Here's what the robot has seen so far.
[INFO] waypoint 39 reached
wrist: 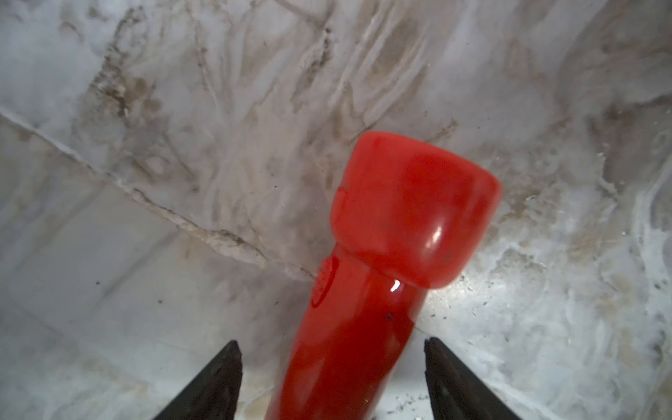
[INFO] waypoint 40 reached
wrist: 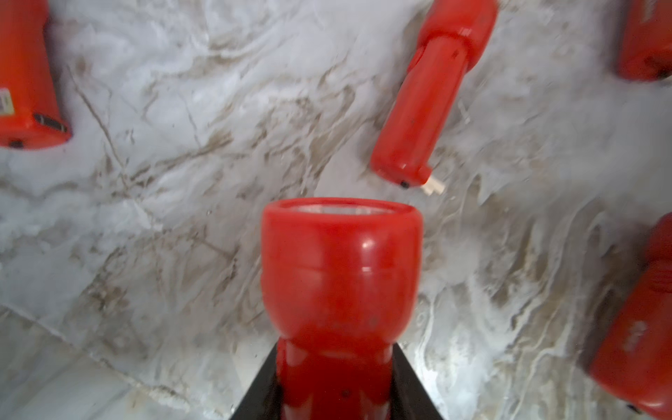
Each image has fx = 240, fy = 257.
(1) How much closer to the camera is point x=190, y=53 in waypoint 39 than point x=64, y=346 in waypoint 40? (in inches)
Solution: 2.3 in
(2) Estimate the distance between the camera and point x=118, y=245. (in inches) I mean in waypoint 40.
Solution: 6.4 in
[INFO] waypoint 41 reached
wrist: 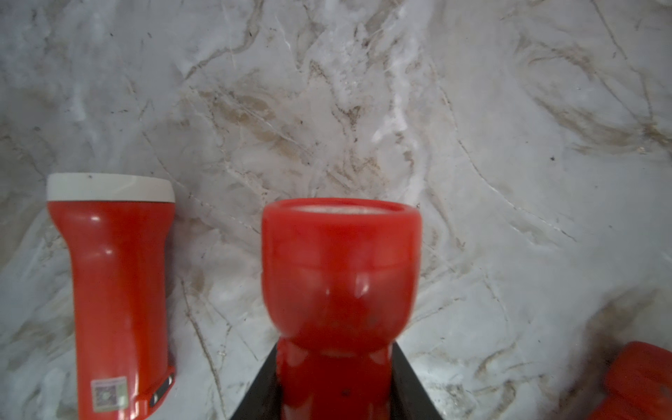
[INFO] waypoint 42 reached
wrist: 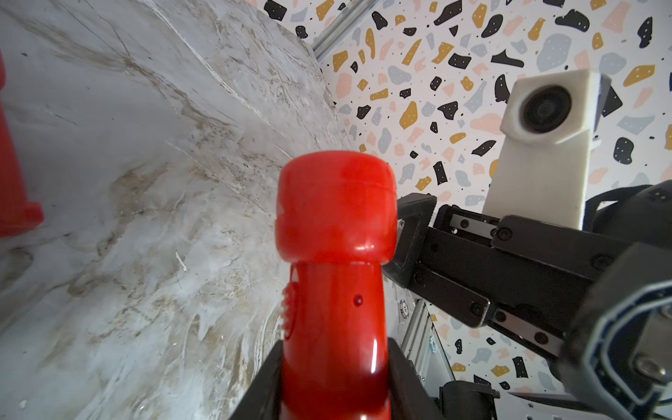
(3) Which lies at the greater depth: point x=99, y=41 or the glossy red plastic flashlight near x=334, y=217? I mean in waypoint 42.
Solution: Point x=99, y=41
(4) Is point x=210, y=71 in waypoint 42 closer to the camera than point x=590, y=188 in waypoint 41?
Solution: No
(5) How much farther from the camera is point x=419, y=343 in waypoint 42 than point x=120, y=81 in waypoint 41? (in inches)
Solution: 16.2 in
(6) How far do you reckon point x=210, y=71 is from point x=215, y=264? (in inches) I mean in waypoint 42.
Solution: 9.6 in
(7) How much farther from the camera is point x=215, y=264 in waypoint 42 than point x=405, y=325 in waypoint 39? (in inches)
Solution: 6.8 in
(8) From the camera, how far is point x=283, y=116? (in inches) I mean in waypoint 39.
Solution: 3.7 in
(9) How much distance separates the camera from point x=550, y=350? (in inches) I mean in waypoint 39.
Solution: 3.9 in
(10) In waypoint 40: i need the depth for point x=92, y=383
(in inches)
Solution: 6.0 in
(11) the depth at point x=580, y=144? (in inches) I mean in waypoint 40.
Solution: 7.2 in
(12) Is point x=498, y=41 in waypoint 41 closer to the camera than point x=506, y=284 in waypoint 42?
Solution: No
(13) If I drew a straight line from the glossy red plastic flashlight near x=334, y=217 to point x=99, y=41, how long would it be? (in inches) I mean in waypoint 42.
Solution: 12.1 in
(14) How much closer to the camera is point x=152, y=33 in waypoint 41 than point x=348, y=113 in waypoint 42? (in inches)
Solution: 20.9 in
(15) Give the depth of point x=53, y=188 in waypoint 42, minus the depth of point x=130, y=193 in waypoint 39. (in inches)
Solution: 2.5 in
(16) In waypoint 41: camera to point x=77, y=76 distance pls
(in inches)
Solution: 5.8 in
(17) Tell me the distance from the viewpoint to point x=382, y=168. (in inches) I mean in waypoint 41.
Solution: 6.1 in
